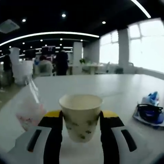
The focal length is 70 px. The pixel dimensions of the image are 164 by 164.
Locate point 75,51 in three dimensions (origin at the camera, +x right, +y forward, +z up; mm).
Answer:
(-479, 5230, 2323)

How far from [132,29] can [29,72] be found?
334.8 cm

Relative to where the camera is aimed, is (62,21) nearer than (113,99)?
No

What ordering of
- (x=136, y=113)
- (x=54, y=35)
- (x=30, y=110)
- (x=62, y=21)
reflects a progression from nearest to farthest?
(x=30, y=110)
(x=136, y=113)
(x=62, y=21)
(x=54, y=35)

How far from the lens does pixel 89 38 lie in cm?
473.7

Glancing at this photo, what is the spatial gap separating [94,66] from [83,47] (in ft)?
11.541

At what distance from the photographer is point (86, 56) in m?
5.835

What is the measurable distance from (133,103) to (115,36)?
374.5 cm

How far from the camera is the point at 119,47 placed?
2605mm

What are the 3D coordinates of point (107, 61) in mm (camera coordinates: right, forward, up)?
(1407, 3765, 1144)

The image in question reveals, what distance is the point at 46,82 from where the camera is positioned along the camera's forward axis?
0.554 metres

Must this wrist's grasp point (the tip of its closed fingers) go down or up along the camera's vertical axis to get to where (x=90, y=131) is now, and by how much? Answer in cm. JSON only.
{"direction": "down", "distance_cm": 3.1}

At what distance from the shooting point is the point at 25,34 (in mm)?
2411

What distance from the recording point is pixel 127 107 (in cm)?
24.7

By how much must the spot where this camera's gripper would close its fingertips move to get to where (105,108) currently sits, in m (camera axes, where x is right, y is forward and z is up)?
(0.097, 0.133, -0.056)

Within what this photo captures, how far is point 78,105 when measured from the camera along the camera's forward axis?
0.390 feet

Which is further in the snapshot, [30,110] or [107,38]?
[107,38]

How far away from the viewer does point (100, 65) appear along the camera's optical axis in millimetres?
3293

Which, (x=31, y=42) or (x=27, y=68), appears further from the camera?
(x=31, y=42)

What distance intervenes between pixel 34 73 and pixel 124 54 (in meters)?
3.658

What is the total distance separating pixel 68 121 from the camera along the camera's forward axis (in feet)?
0.297

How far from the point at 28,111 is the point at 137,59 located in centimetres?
291.8

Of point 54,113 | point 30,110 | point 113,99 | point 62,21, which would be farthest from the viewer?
point 62,21

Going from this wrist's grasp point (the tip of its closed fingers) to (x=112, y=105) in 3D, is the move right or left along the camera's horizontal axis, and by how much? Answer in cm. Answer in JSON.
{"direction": "right", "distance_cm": 13.4}

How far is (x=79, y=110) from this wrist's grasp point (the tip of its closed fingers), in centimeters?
4.9

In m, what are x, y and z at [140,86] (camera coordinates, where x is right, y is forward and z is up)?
(0.533, 0.504, -0.046)

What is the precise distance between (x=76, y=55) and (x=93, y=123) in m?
5.643
